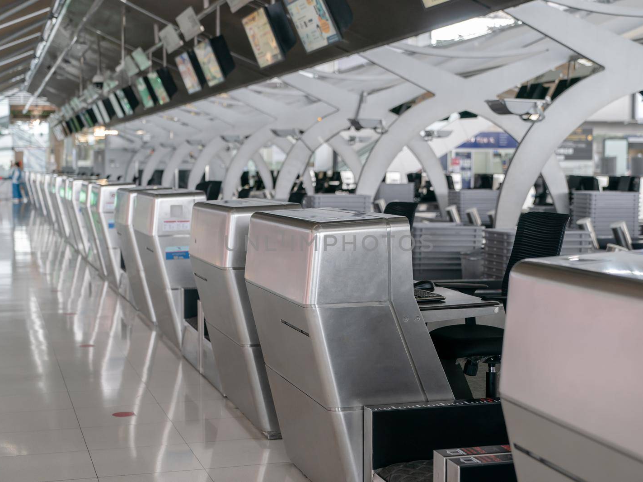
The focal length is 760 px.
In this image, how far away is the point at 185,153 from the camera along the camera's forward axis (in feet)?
79.5

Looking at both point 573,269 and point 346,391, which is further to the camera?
point 346,391

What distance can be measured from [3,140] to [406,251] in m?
37.9

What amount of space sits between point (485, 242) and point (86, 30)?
9.83 meters

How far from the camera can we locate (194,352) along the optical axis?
5.59 meters

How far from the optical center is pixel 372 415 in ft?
9.87

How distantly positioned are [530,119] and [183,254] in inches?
158

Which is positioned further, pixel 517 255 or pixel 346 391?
pixel 517 255

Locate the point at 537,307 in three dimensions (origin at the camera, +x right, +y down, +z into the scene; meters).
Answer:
(0.51, 0.16, 1.80)

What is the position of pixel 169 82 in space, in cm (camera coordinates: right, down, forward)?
(-233, -243, 1165)

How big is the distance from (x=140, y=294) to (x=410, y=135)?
5.38 metres

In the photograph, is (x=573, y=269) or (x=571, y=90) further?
(x=571, y=90)

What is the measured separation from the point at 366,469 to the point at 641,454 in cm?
169

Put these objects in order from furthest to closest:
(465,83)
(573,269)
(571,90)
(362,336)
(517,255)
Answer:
1. (465,83)
2. (571,90)
3. (517,255)
4. (362,336)
5. (573,269)

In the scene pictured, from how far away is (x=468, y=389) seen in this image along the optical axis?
3.74 meters

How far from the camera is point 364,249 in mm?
2997

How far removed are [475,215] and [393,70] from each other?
2583 millimetres

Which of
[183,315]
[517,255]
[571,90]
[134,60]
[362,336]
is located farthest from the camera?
[134,60]

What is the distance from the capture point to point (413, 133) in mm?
11185

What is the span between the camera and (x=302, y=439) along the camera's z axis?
345cm

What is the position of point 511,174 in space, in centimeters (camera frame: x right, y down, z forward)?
(204, -72, 809)

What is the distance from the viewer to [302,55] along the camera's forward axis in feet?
29.3

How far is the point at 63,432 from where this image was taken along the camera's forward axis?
4.14 meters
